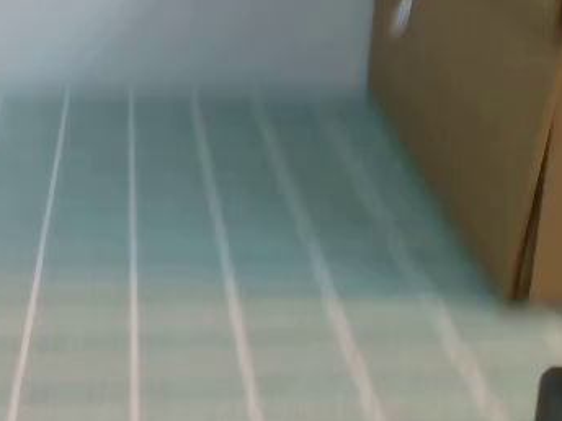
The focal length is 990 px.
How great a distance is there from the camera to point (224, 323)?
1.456ft

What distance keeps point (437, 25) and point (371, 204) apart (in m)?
0.104

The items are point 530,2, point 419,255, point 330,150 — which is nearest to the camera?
point 530,2

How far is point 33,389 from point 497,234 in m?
0.219

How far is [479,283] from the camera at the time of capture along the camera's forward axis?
486 millimetres

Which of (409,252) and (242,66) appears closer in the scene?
(409,252)

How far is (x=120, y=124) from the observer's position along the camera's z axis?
0.653 m

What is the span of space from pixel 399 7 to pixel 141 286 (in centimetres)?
26.7

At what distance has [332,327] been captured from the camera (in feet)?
1.464

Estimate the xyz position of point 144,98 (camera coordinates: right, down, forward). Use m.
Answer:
(-0.097, -0.080, 0.700)

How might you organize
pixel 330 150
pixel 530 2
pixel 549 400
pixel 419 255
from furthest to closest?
pixel 330 150, pixel 419 255, pixel 530 2, pixel 549 400

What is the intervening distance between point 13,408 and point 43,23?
1.234 feet

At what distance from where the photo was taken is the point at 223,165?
60.4 cm

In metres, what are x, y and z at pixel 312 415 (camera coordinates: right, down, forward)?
(0.013, 0.081, 0.389)

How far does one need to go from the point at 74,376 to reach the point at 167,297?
7.3 centimetres

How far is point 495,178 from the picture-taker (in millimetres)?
462

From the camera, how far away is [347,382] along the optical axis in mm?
409

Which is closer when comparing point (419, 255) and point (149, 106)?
point (419, 255)

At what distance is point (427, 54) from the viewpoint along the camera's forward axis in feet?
1.855

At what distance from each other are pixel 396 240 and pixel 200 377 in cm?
16.2

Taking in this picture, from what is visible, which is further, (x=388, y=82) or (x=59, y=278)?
(x=388, y=82)

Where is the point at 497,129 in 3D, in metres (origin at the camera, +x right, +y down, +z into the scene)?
(0.098, -0.037, 0.458)

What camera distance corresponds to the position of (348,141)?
64.9 centimetres
